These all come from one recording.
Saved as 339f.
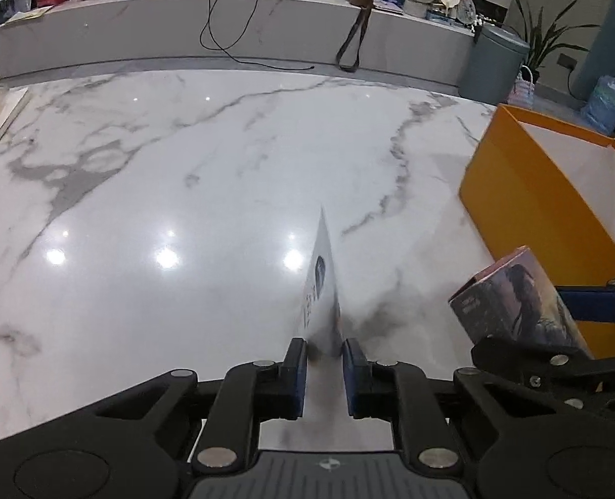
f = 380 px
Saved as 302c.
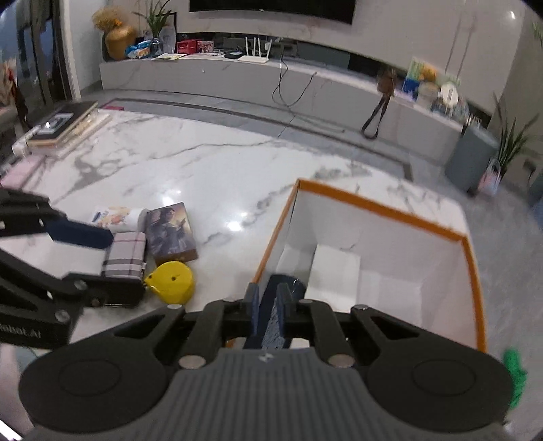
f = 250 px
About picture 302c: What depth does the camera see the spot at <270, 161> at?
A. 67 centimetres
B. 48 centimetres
B

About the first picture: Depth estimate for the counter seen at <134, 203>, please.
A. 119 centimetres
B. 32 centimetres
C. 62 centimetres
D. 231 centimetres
B

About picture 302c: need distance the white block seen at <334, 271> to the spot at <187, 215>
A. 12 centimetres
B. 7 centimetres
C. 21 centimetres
C

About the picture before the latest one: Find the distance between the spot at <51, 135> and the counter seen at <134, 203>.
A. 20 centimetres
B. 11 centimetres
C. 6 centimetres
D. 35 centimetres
A

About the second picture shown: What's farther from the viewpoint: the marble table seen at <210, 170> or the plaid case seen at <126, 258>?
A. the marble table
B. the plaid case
A

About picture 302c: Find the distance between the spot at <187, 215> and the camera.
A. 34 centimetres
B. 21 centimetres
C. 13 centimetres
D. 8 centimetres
A

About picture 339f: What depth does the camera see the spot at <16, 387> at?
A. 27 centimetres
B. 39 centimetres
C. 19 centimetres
C

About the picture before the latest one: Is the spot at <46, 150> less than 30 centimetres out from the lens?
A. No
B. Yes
A

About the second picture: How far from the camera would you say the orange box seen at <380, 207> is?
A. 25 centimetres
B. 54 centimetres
A

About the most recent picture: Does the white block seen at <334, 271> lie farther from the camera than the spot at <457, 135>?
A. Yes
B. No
B

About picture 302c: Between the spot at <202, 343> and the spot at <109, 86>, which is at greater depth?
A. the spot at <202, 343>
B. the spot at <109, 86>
B

